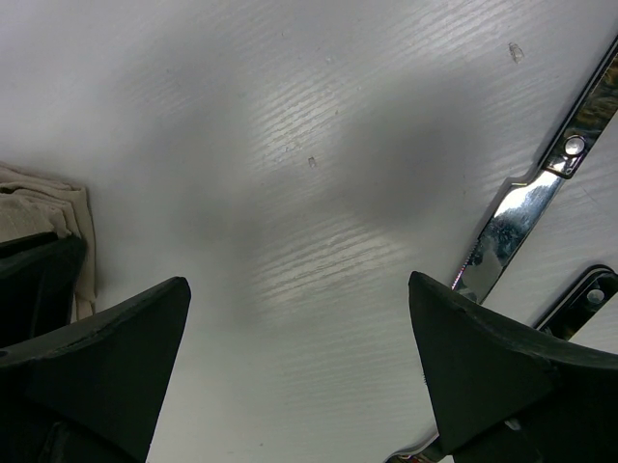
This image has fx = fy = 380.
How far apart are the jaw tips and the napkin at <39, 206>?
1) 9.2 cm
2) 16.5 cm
2
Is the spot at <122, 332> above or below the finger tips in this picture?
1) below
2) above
1
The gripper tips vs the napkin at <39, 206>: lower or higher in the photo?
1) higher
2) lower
2
